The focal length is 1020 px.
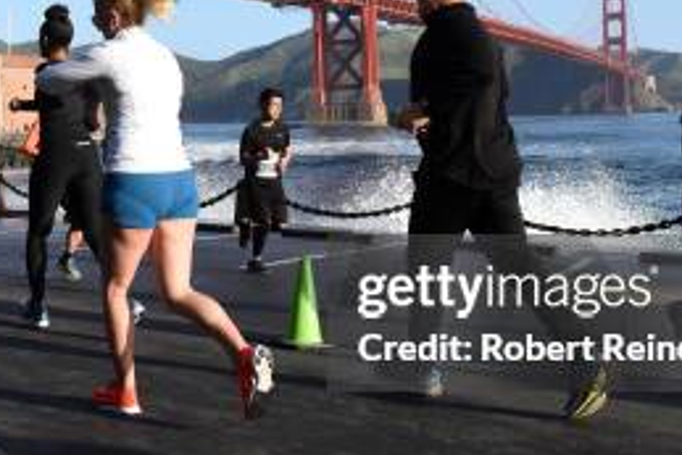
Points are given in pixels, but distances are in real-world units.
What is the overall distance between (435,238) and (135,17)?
1.50 m

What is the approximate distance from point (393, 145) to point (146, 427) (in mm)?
64093

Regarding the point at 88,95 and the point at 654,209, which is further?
the point at 654,209

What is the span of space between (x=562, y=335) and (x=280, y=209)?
13.7 ft

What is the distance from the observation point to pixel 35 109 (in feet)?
16.3

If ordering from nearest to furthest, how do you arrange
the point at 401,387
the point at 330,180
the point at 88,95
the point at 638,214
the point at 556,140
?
1. the point at 88,95
2. the point at 401,387
3. the point at 638,214
4. the point at 330,180
5. the point at 556,140

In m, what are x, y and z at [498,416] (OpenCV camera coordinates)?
(0.61, 0.75, 4.33)

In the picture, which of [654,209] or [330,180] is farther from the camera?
[330,180]

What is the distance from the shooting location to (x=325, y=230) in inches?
426

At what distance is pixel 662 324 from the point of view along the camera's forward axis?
552 centimetres

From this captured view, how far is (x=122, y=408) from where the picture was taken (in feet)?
13.5

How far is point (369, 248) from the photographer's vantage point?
971 cm

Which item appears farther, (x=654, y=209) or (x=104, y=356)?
(x=654, y=209)

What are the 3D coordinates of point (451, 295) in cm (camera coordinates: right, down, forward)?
(48, 29, 471)

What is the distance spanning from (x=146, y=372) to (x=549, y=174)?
39.1 meters

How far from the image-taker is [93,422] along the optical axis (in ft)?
13.1

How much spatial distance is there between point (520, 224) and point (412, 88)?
2.28 feet

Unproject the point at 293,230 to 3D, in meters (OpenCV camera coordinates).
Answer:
(-0.50, 0.02, 10.55)

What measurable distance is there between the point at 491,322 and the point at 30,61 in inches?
2720

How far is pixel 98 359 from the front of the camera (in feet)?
16.7

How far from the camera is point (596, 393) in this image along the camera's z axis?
4.28 metres

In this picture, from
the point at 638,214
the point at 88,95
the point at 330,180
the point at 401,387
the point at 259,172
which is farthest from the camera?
the point at 330,180

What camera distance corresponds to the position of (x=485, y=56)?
4148 mm
